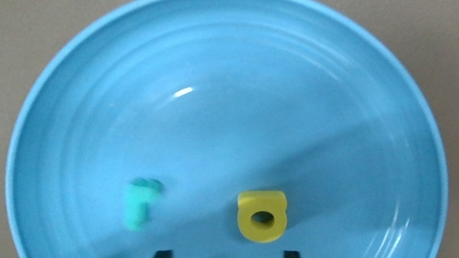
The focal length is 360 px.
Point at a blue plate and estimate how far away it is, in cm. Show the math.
Position in the image: (228, 93)
Edge pixels: (6, 167), (446, 167)
Apparent size = 446 − 6 = 440 px
Actual size ≈ 19.1 cm
Depth = focal length × actual size / apparent size = 360 × 19.1 / 440 = 15.6 cm
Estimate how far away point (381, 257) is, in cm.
18.1
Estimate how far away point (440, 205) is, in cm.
16.0
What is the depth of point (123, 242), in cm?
18.6
